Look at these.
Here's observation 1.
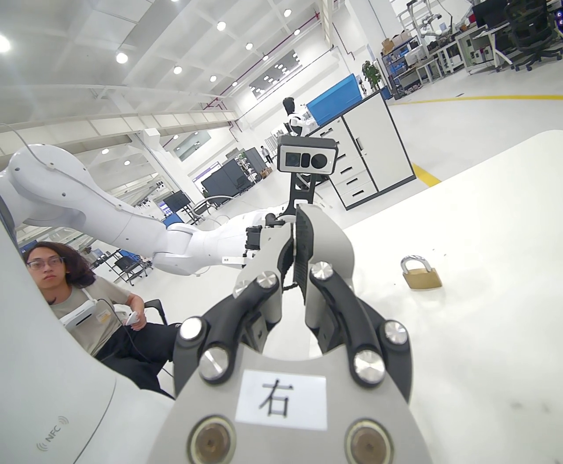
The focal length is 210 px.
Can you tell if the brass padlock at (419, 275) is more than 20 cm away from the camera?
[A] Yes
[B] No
A
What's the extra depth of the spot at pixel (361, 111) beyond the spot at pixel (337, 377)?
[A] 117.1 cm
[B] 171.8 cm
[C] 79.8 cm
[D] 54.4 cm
B
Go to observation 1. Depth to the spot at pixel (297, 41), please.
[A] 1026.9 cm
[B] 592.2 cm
B
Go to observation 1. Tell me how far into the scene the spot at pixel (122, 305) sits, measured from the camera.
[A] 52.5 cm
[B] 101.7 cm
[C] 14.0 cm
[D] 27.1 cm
B
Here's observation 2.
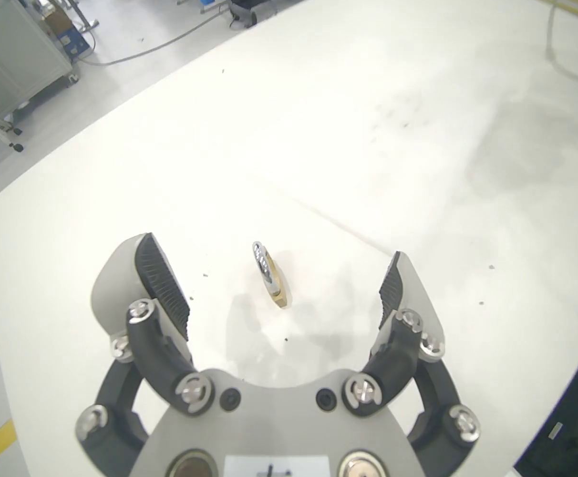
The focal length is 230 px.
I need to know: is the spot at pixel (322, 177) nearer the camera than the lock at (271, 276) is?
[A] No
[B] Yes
A
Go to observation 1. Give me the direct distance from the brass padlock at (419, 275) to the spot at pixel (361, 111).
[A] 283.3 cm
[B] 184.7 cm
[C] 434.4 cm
B
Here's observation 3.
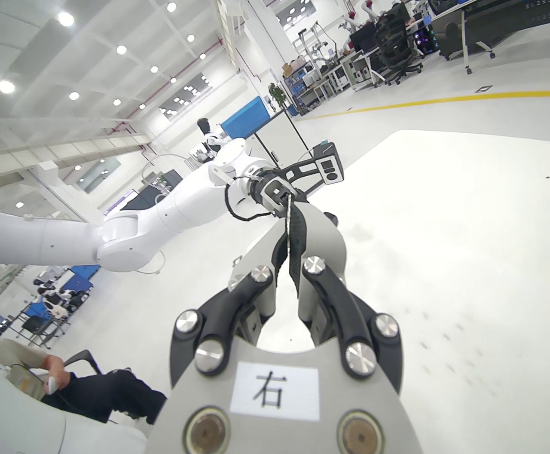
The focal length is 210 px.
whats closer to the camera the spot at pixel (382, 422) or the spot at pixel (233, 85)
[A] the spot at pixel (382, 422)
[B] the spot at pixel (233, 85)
A
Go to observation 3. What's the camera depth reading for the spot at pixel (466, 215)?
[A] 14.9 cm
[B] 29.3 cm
B
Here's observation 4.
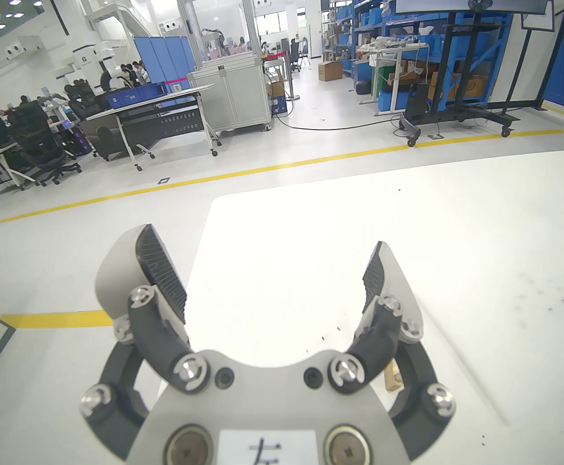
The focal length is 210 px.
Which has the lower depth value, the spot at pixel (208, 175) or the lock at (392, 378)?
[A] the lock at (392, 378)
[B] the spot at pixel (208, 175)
A
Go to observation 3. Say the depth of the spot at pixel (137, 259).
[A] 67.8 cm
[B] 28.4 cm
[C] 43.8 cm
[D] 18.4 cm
C
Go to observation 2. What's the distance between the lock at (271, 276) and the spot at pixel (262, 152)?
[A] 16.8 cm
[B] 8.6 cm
A
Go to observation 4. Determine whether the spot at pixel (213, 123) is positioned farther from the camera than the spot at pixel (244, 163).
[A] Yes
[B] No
A
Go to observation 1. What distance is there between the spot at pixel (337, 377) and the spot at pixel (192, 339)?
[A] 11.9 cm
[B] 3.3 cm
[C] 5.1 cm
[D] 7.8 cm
C
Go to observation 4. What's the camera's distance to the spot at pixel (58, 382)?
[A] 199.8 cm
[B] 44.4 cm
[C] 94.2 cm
C
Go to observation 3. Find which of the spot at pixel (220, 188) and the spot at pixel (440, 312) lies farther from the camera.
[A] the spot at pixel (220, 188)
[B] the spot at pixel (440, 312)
A
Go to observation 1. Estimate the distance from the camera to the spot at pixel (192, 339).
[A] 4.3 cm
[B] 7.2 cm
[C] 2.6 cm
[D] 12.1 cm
B
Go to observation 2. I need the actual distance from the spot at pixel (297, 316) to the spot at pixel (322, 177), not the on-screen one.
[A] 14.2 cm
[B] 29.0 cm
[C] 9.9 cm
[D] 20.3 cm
A
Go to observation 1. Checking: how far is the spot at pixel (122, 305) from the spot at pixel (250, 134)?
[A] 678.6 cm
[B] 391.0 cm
A
